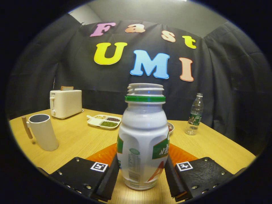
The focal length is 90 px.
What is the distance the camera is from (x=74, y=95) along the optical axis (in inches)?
18.43

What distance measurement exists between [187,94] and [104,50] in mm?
957

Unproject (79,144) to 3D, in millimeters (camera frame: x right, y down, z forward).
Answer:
(-177, 144, 217)

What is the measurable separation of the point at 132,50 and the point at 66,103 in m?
0.753

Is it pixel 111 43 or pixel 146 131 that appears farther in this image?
pixel 111 43

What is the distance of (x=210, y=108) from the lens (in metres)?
0.733

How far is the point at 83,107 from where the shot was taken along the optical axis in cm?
77.1

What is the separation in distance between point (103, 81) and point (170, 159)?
0.807 m

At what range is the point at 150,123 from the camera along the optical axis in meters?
0.078

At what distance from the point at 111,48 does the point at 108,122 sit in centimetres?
80.8

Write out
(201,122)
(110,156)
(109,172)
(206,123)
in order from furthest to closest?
1. (206,123)
2. (201,122)
3. (110,156)
4. (109,172)

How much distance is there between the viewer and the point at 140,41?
751 millimetres

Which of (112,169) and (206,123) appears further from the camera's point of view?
(206,123)

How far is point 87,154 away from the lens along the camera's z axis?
0.180 meters

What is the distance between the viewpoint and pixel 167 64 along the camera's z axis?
0.755m

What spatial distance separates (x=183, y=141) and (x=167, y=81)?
0.606 meters

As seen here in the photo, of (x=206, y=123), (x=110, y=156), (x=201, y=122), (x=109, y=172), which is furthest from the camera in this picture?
(x=206, y=123)

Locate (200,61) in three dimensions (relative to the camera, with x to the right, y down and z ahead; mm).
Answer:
(699, -532, 757)

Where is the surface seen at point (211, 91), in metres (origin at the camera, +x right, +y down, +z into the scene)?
(0.781, -0.137, 0.734)

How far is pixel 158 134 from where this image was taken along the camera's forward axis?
7.8 centimetres

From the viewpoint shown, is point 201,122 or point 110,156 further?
point 201,122

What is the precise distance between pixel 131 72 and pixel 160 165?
779mm

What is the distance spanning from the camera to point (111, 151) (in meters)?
0.104
